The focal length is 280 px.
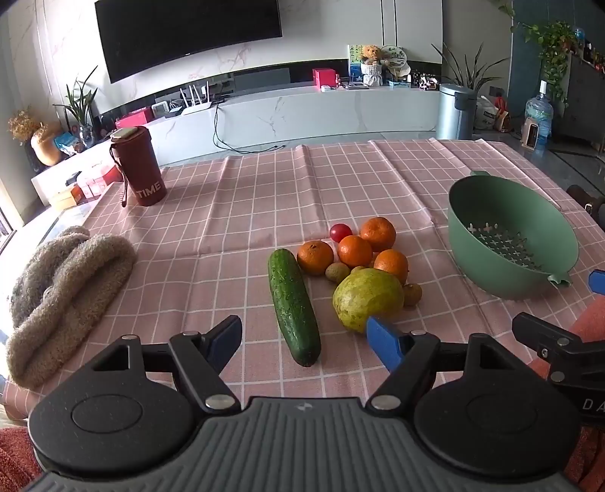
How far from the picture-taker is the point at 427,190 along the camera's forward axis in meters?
0.457

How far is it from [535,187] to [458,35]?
1.890 meters

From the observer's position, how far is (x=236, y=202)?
0.478m

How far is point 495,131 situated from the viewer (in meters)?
1.767

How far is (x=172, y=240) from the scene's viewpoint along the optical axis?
416 millimetres

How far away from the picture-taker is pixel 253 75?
1.629 metres

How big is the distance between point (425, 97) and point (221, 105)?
4.371 ft

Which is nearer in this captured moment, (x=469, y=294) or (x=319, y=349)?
(x=319, y=349)

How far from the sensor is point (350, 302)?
24.8cm

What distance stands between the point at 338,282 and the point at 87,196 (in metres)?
2.026

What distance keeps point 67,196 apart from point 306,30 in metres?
2.012

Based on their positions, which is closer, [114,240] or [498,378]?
[498,378]

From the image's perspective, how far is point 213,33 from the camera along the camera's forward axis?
4.149 feet

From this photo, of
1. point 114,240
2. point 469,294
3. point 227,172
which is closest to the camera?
point 469,294

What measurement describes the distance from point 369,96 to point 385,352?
180.6cm

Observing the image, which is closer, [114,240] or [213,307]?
[213,307]

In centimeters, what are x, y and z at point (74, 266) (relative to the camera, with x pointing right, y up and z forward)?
(-30.8, -1.8, 28.7)

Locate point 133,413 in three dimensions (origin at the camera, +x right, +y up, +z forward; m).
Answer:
(-0.039, -0.037, 0.049)

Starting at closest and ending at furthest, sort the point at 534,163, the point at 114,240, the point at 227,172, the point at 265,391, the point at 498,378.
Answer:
the point at 498,378 < the point at 265,391 < the point at 114,240 < the point at 227,172 < the point at 534,163

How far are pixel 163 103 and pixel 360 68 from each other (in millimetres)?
1374

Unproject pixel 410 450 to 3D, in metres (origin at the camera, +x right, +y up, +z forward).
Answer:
(0.021, -0.039, 0.043)

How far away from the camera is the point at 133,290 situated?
346 millimetres

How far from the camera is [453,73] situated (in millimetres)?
1615
